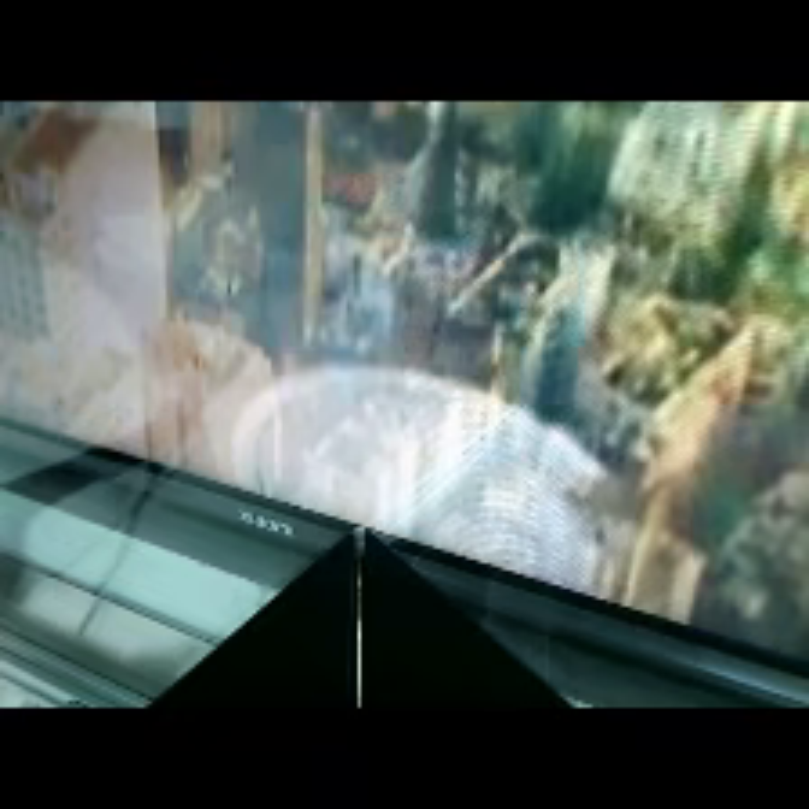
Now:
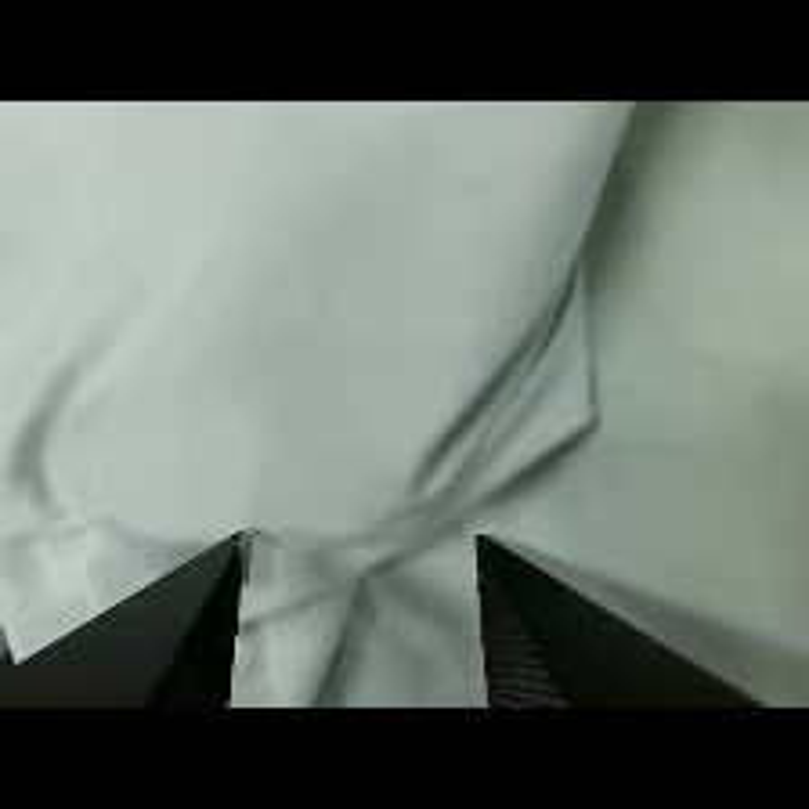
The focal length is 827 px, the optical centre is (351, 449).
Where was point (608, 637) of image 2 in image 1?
on the gripper
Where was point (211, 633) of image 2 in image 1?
on the gripper
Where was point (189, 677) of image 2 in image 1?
on the gripper
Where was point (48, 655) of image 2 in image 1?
on the gripper
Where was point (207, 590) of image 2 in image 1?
on the gripper
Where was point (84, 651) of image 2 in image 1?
on the gripper
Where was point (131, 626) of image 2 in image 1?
on the gripper
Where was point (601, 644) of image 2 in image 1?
on the gripper
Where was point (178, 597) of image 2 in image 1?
on the gripper
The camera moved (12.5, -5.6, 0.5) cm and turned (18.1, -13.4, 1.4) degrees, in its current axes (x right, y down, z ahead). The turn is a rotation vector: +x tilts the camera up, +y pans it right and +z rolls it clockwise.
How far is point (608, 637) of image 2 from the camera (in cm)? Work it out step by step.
Match in image 1: it moves with the camera, so can't triangulate
Estimated depth ~ 14.2 cm
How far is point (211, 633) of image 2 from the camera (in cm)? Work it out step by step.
Match in image 1: it moves with the camera, so can't triangulate
Estimated depth ~ 16.6 cm
